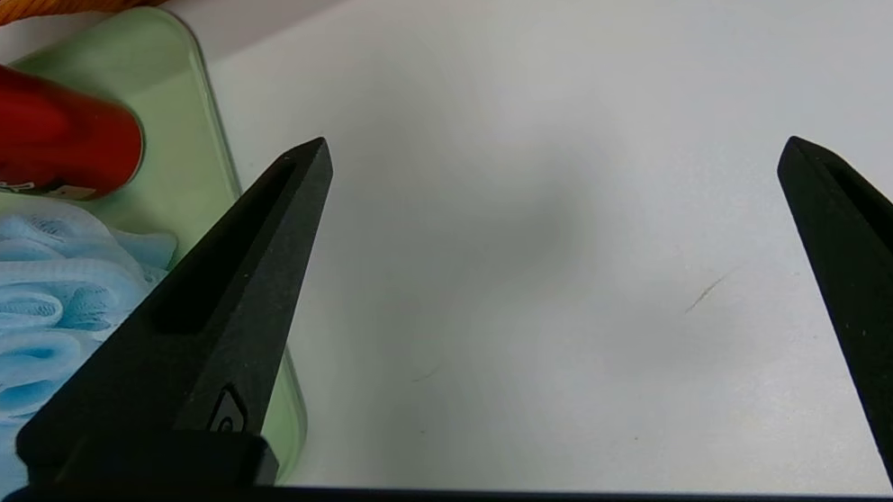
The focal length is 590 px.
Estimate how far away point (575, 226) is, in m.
0.282
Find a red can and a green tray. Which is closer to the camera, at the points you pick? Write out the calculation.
Red can: at (23, 136), depth: about 24.8 cm
Green tray: at (127, 62), depth: about 32.4 cm
Compare the depths: 24.8 < 32.4
Closer: red can
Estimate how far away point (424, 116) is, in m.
0.301
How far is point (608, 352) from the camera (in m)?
0.271
